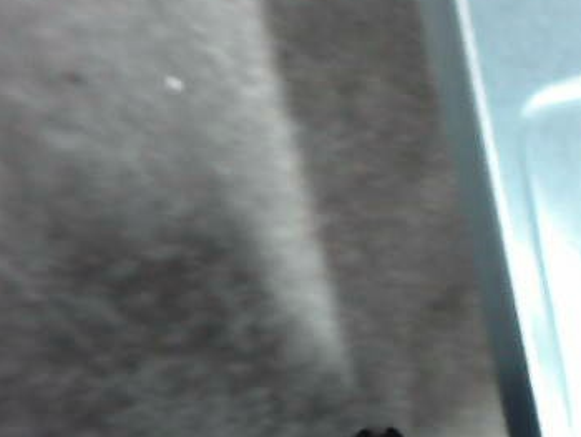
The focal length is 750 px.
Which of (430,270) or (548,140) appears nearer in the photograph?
(548,140)

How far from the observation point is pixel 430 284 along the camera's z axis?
13.1cm

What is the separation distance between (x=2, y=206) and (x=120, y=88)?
0.021 metres

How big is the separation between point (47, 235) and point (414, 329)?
0.062 metres

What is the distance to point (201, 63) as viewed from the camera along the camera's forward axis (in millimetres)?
109

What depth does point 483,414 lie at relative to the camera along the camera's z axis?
13.7cm

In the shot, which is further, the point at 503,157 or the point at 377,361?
the point at 377,361

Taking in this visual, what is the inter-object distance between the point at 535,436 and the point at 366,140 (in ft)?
0.182

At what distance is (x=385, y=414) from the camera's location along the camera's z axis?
0.408 ft

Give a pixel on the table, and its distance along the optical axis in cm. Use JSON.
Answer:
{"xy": [70, 301], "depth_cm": 9.8}

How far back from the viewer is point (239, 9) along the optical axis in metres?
0.112

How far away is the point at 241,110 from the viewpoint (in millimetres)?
112

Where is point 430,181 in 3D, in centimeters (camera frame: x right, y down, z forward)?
(2.5, -0.7, 13.2)

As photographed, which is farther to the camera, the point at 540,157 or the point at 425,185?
the point at 425,185

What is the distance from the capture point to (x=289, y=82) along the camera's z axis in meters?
0.116

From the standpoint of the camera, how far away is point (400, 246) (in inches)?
5.02

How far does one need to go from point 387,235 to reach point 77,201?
0.051 m

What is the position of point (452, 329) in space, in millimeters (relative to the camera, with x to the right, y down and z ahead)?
(29, 20, 133)

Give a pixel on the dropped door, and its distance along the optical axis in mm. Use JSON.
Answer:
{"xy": [566, 251], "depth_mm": 91}
